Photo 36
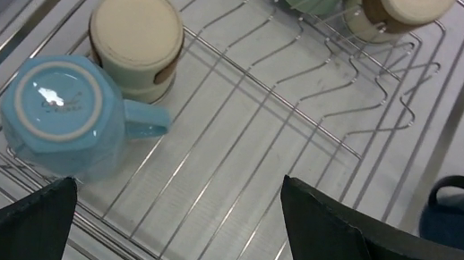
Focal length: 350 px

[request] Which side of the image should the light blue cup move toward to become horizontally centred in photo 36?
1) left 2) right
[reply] 2) right
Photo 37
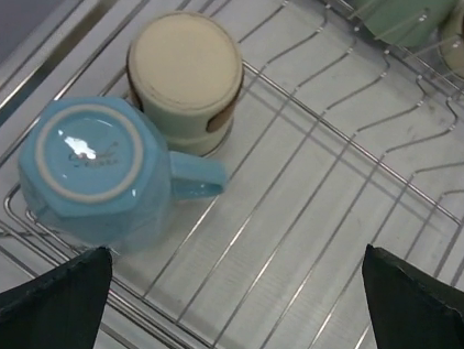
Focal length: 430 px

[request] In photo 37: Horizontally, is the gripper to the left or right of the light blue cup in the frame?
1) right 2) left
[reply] 1) right
